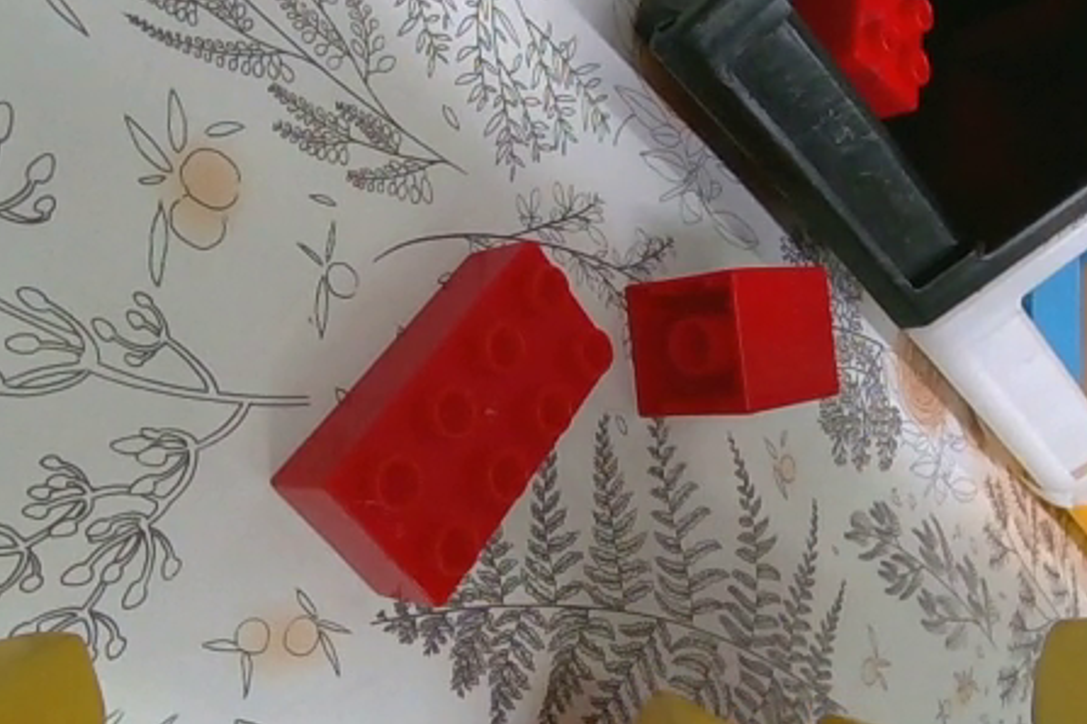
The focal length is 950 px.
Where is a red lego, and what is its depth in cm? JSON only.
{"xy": [419, 465], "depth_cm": 15.7}
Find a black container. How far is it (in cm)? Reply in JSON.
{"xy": [937, 198], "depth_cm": 24.4}
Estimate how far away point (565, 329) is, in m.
0.18
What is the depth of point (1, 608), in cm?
13.3
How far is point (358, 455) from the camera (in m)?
0.15
